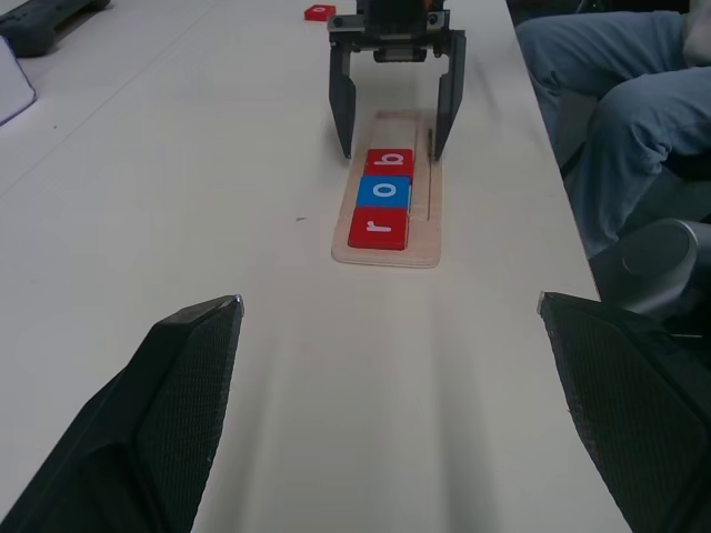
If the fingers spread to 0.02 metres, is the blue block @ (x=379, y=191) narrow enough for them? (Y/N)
N.
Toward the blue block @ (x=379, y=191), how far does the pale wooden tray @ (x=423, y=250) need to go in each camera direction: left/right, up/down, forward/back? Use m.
left by 0.022, up by 0.037, forward by 0.028
